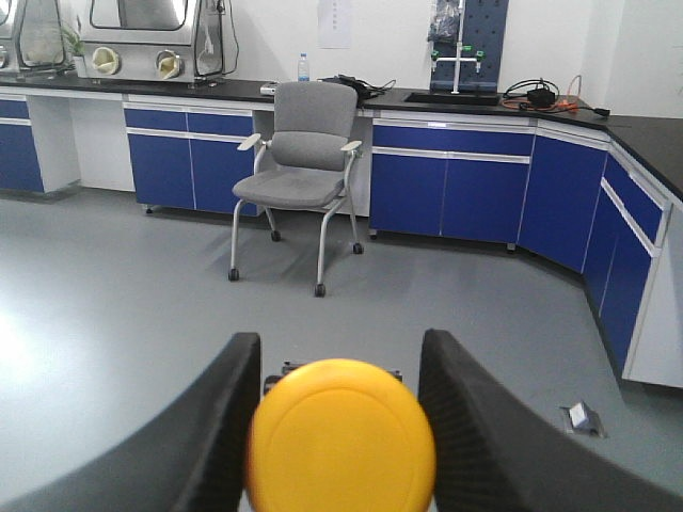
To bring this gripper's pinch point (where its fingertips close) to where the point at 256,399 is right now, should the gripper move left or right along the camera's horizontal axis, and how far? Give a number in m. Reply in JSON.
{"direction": "left", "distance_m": 0.017}

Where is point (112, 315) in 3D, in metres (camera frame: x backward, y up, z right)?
(-2.236, -0.325, -0.959)

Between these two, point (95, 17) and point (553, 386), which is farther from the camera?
point (95, 17)

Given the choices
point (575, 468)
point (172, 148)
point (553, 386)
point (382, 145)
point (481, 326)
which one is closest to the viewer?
point (575, 468)

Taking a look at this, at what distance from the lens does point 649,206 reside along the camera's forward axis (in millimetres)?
1723

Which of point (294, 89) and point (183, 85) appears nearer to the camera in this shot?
point (294, 89)

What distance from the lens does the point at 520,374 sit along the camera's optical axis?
6.262 ft

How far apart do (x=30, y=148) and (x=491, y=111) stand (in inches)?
109.85

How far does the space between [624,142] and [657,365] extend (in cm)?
80.1

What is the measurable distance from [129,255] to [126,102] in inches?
36.42

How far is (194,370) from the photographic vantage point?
1887mm

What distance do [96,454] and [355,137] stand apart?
1993mm

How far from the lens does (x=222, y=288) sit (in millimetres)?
2474

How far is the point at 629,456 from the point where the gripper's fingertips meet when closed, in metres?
1.777

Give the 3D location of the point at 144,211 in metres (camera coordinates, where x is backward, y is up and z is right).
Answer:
(-3.441, 0.170, -1.272)

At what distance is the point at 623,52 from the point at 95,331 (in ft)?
8.368

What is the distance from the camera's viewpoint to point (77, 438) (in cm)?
157.9

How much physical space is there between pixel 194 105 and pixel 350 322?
159.0 cm

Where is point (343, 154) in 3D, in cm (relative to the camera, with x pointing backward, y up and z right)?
(-260.1, 41.4, 1.0)

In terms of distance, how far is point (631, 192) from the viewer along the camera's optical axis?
1.920 meters

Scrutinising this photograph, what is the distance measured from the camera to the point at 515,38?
3081mm

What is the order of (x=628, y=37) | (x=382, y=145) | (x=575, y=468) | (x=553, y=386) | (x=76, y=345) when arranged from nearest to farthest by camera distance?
(x=575, y=468)
(x=553, y=386)
(x=76, y=345)
(x=628, y=37)
(x=382, y=145)

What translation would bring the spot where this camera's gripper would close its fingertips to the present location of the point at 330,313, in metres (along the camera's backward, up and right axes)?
(-2.156, -0.295, -0.046)

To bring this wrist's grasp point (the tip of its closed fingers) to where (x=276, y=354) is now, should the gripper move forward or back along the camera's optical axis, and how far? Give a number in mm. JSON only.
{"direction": "forward", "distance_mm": 1867}

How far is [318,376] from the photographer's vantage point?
0.326ft

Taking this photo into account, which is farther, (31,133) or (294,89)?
(31,133)

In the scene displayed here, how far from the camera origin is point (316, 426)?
0.318 ft
